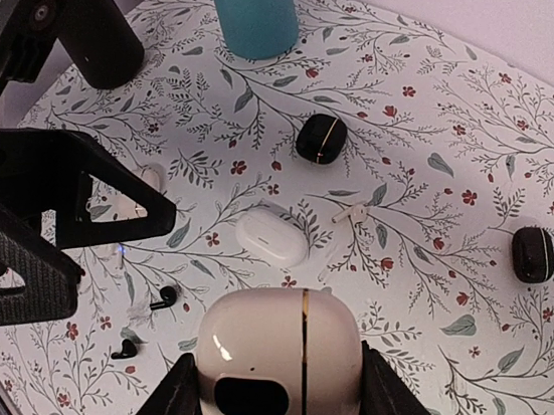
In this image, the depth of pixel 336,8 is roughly 0.435 meters.
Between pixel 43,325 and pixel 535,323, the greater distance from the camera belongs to pixel 43,325.
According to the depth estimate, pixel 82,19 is 0.324 meters from the camera.
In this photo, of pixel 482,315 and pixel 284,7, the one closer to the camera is pixel 482,315.
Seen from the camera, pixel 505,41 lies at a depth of 0.343 meters.
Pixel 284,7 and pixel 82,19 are 0.244 meters apart.
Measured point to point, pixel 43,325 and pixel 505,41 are 0.657 meters apart.
